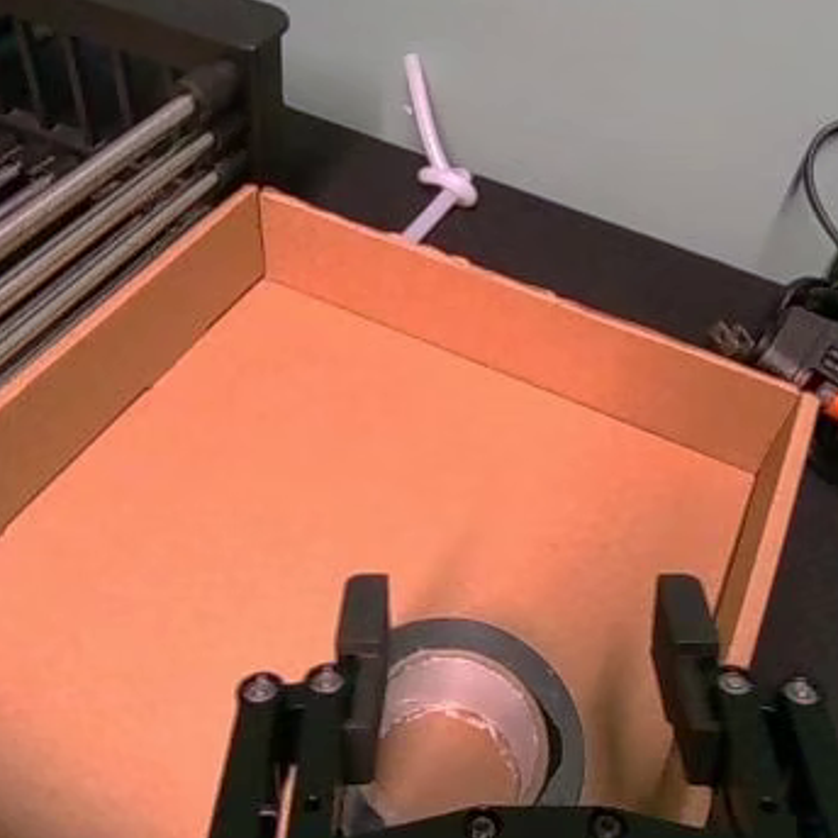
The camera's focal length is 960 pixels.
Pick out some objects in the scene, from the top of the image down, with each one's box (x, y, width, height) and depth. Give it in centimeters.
1. white plastic stick: [402, 54, 75, 187]; 39.5 cm
2. gray tape roll: [346, 619, 239, 214]; 22.6 cm

